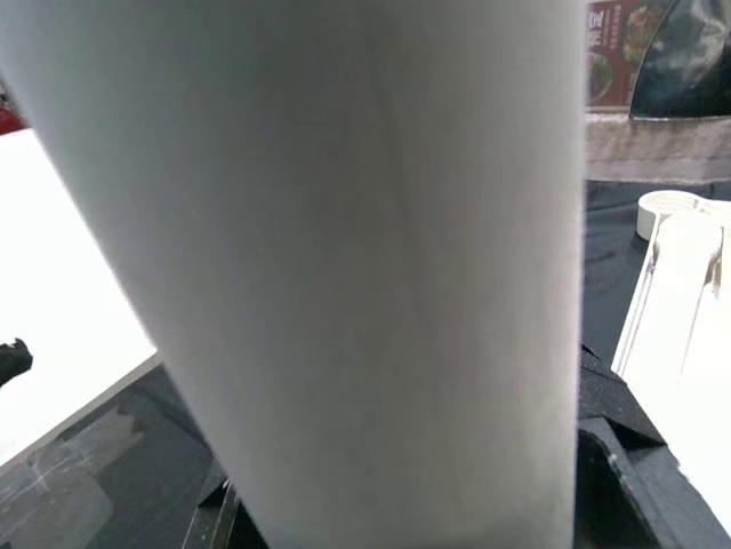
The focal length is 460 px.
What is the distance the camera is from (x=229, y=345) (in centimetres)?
4.8

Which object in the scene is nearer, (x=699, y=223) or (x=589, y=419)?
(x=589, y=419)

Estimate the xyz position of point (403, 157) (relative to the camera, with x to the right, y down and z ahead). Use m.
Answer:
(0.003, -0.010, 0.040)

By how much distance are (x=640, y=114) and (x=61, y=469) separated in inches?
36.91

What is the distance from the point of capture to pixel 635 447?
0.218 feet

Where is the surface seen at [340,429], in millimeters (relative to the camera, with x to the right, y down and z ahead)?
(-3, 18, 51)

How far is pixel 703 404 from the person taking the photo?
0.849 feet

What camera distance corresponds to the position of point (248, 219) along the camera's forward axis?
0.04m

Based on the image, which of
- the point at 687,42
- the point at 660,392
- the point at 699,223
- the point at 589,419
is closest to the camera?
the point at 589,419

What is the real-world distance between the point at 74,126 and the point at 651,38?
0.95 metres

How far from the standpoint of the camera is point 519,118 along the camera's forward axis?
4.1 cm

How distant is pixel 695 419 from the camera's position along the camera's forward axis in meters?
0.25

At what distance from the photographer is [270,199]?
0.04 metres

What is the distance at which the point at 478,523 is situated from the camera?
59 mm

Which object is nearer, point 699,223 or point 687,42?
point 699,223

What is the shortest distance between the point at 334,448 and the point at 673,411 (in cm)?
27.5

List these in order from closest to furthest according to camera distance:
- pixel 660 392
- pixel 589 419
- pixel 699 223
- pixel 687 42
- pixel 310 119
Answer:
pixel 310 119, pixel 589 419, pixel 660 392, pixel 699 223, pixel 687 42

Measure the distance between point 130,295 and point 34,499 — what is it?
37.1cm

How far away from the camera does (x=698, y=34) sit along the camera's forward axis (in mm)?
724

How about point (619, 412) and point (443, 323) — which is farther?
point (619, 412)

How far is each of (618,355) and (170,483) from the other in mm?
311

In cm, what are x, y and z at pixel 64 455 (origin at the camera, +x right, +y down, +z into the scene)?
(-23.0, 14.1, 34.9)

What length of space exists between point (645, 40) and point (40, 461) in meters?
0.98
